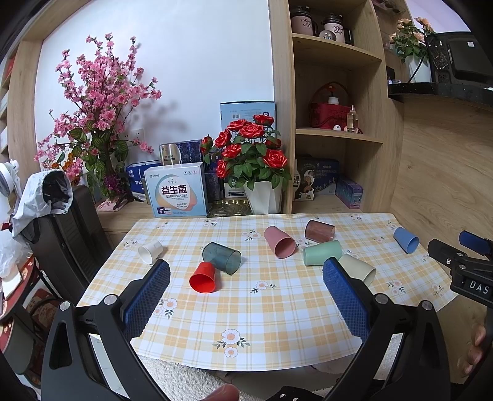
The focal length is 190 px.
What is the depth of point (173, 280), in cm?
47.7
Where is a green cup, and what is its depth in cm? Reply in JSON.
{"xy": [315, 255], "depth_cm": 48.8}
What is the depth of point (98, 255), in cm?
70.5
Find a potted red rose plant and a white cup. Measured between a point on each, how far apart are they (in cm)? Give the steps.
Potted red rose plant: at (254, 163), depth ≈ 62.9 cm
White cup: at (149, 251), depth ≈ 51.5 cm
Difference in the image plane ≈ 42.6 cm
Depth difference = 62.9 - 51.5 = 11.4 cm
Distance = √(difference in the image plane² + depth difference²) = √(42.6² + 11.4²) = 44.1 cm
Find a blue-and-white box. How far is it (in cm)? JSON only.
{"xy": [177, 191], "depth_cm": 81.5}
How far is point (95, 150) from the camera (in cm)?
75.9
